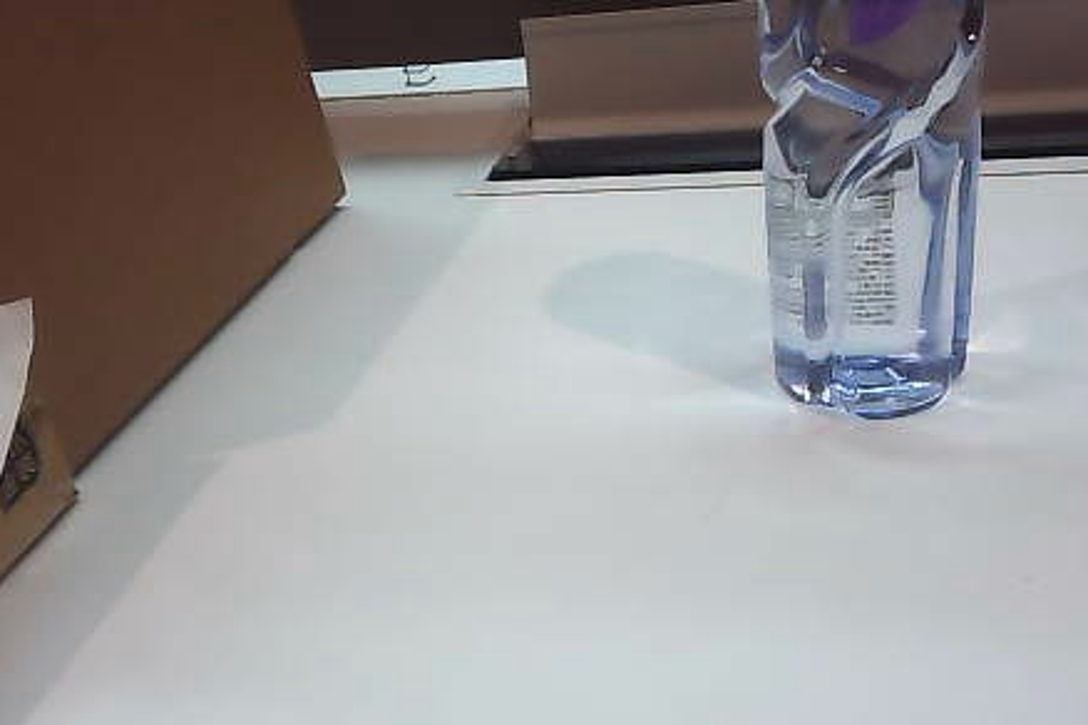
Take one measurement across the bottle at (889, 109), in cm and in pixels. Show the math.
Physical size ≈ 5.6 cm
Opposite edges: (773, 109), (979, 109)
Size in pixels = 979 − 773 = 206 px
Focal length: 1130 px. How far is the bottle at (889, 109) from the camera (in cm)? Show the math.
Distance = focal length × physical size / size in pixels = 1130 × 5.6 / 206 = 30.7 cm
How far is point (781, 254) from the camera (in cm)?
35.2
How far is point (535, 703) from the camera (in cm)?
28.1
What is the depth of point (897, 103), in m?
0.308
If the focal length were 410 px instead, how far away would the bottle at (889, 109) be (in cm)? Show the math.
Distance = focal length × physical size / size in pixels = 410 × 5.6 / 206 = 11.1 cm
